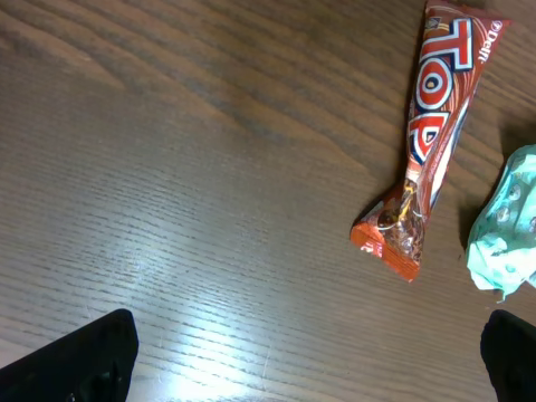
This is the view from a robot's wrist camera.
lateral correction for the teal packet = 139 mm to the right
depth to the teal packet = 242 mm
